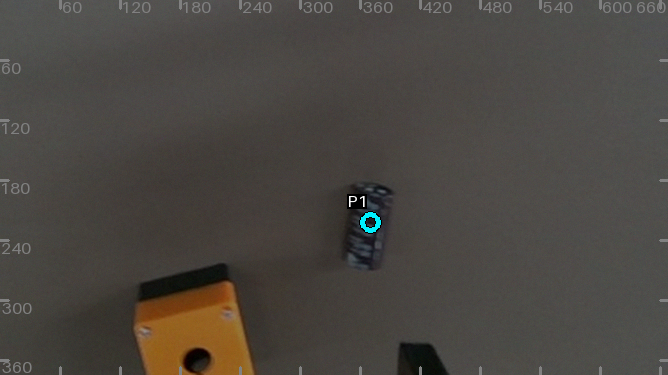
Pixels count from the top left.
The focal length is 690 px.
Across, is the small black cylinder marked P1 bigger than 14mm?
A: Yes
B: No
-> A: Yes
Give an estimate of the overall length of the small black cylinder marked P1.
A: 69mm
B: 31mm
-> A: 69mm
